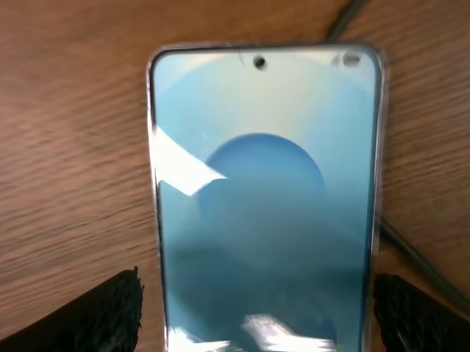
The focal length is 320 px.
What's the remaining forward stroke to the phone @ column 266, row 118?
Around 0.7 in.
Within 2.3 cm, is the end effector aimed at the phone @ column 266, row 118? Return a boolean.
False
